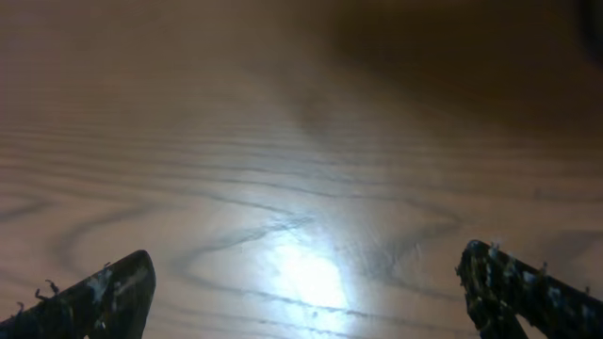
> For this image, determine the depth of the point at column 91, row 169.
207 mm from the camera.
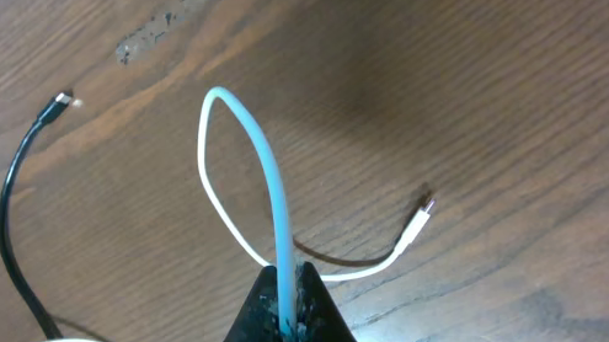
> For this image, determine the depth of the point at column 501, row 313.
193 mm from the camera.
